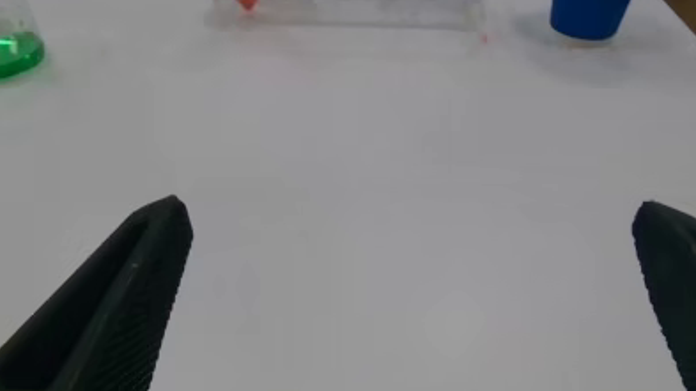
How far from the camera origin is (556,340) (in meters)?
0.266

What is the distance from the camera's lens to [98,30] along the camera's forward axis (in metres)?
0.526

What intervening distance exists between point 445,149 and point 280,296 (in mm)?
161

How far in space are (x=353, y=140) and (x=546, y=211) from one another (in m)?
0.136

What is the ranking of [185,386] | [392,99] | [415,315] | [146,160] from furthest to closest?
[392,99] → [146,160] → [415,315] → [185,386]

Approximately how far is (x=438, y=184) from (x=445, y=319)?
0.105 metres

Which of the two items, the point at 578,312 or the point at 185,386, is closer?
the point at 185,386

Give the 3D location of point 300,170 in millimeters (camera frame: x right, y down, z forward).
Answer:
(-30, -15, 369)

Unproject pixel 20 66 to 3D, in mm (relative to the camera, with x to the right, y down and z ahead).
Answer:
(-250, -98, 457)

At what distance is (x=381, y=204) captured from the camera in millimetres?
344

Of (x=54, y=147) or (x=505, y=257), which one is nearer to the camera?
(x=505, y=257)

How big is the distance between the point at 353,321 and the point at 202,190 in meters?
0.136

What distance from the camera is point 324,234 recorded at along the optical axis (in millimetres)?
323

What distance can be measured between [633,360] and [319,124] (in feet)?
0.816

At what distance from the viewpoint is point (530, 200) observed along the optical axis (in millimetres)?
345

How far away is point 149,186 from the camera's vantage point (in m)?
0.356

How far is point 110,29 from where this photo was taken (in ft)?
1.735

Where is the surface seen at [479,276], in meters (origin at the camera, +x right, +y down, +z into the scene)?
(0.069, 0.043, 0.297)

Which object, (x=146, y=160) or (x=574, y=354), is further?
(x=146, y=160)

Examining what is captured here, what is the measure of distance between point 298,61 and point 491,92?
0.158 meters

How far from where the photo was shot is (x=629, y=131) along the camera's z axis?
402 mm

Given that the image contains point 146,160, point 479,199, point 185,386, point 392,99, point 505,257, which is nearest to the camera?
point 185,386

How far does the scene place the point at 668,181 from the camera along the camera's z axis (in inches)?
14.15
